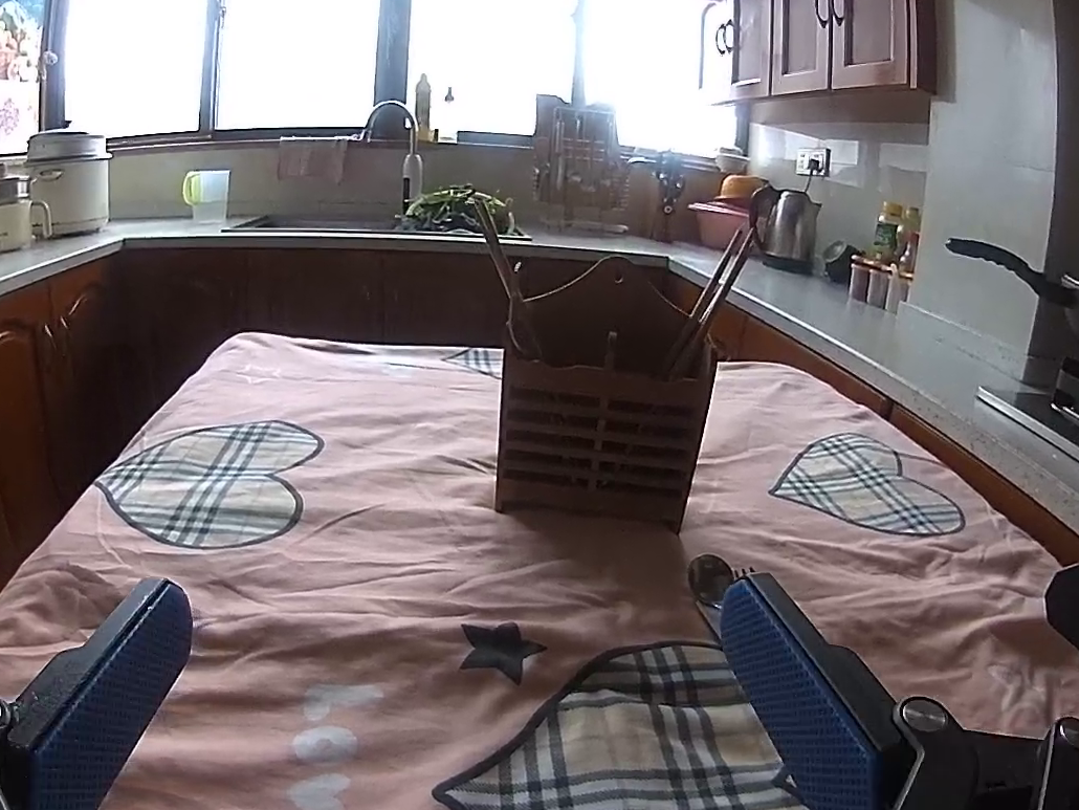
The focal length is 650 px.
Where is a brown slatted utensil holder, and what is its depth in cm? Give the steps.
Position in the image: (602, 428)
Edges: (592, 513), (620, 261)
Size in the image = sqrt((620 - 592)^2 + (513 - 261)^2) = 254 px
Physical size ≈ 18.8 cm
Depth = focal length * physical size / size in the image = 650 * 18.8 / 254 = 48.1 cm
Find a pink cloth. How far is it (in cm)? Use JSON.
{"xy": [375, 544], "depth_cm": 41.4}
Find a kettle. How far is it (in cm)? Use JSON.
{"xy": [784, 223], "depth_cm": 155.1}
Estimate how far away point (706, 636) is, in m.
0.34
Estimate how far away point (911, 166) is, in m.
1.22
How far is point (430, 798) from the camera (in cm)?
23.3
